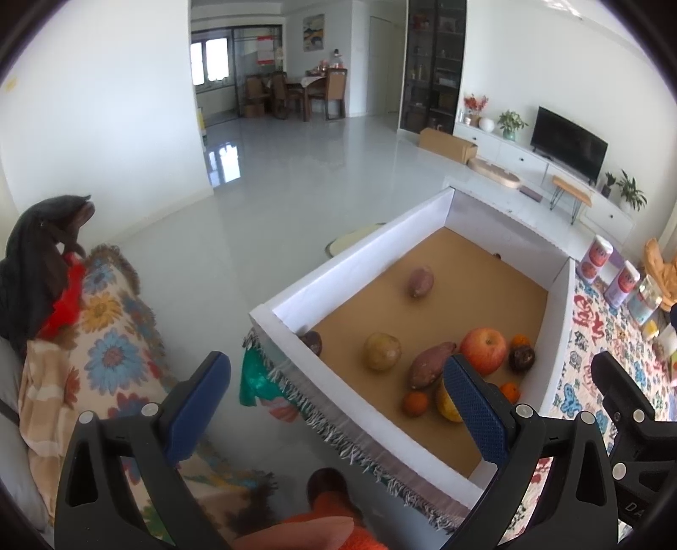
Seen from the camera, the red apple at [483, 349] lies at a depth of 11.1 in.
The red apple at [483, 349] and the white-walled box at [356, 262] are 8.0 in apart.
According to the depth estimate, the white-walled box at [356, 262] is 13.6 in from the camera.
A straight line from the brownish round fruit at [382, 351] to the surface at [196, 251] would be 53.1 in long.
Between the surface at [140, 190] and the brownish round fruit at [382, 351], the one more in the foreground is the brownish round fruit at [382, 351].
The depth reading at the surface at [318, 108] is 144.0 in.
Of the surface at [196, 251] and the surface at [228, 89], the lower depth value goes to the surface at [196, 251].
